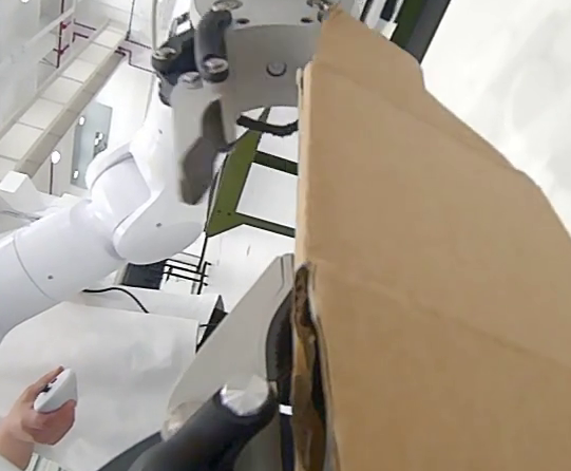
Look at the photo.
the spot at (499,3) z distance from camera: 45.5cm
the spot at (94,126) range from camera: 576.2cm
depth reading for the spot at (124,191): 48.1cm
